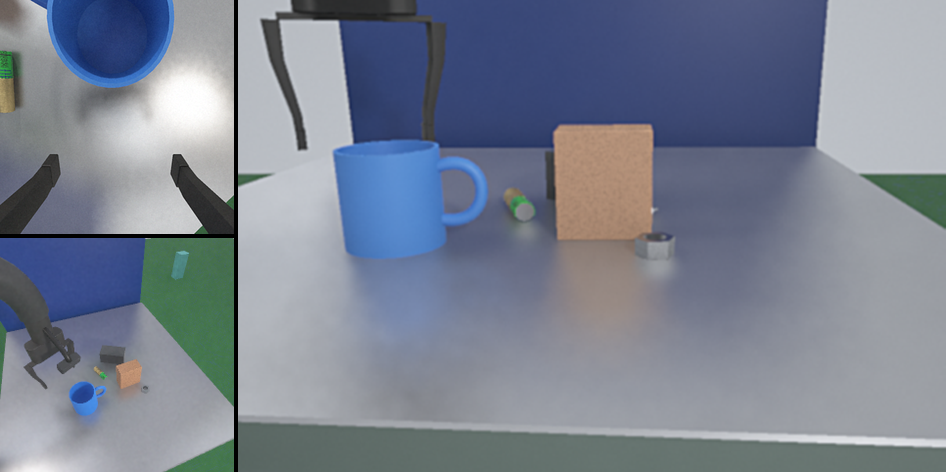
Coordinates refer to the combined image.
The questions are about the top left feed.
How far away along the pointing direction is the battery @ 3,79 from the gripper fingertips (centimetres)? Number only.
4.4

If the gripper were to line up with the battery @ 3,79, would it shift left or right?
left

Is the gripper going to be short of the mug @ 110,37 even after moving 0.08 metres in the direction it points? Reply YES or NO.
NO

